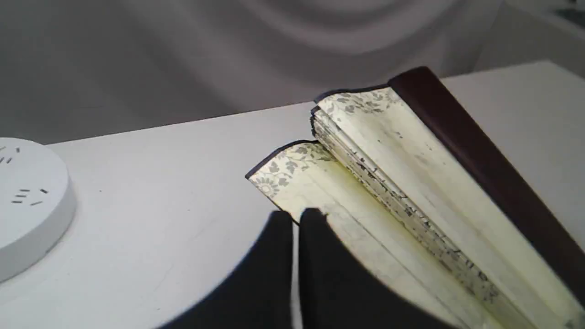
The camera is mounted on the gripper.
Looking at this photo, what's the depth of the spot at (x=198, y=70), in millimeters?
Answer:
858
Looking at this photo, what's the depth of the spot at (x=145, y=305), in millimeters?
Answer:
292
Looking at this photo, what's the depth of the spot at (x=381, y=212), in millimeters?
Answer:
236
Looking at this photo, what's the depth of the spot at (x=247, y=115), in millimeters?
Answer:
486
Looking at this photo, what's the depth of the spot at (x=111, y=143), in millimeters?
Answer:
427
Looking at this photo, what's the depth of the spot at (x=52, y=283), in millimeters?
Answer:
299
